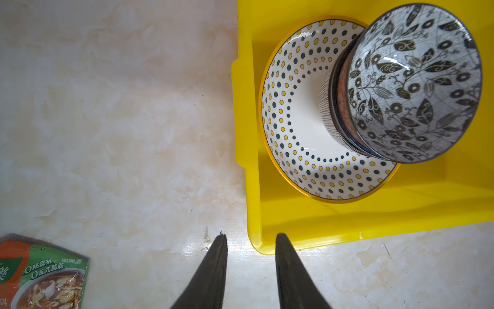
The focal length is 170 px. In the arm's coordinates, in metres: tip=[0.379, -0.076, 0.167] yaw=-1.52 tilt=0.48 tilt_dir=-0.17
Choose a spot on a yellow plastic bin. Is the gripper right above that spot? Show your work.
Yellow plastic bin: at (431, 197)
Going straight down, the gripper lands at: (235, 185)
Error right in the picture ≈ 0.260 m
Error up in the picture ≈ -0.013 m
Picture right, in the arm's axes = (cos(yaw), sin(yaw)) = (cos(-1.52), sin(-1.52)) = (0.051, -0.999)
Picture up, in the arm's axes = (-sin(yaw), cos(yaw)) = (0.999, 0.051)
Move = error right × picture right + error up × picture up = 0.260 × (0.051, -0.999) + (-0.013) × (0.999, 0.051) = (0.000, -0.260) m
New position = tip + move = (0.379, -0.076) + (0.000, -0.260) = (0.379, -0.336) m
Length of the move = √(0.000² + (-0.260)²) = 0.260 m
Lined up (within 0.02 m)? 0.260 ≥ 0.02, so no
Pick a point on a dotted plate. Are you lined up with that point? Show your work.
Dotted plate: at (330, 173)
Going straight down, the gripper lands at: (235, 185)
Error right in the picture ≈ 0.123 m
Error up in the picture ≈ 0.019 m
Picture right, in the arm's axes = (cos(yaw), sin(yaw)) = (cos(-1.52), sin(-1.52)) = (0.051, -0.999)
Picture up, in the arm's axes = (-sin(yaw), cos(yaw)) = (0.999, 0.051)
Move = error right × picture right + error up × picture up = 0.123 × (0.051, -0.999) + 0.019 × (0.999, 0.051) = (0.025, -0.122) m
New position = tip + move = (0.379, -0.076) + (0.025, -0.122) = (0.404, -0.198) m
Length of the move = √(0.025² + (-0.122)²) = 0.125 m
Lined up (within 0.02 m)? 0.125 ≥ 0.02, so no
